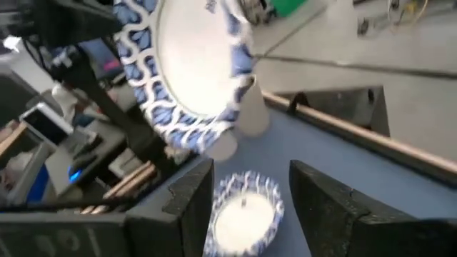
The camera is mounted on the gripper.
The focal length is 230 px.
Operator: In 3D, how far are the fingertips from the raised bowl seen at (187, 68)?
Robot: Close to 172 millimetres.
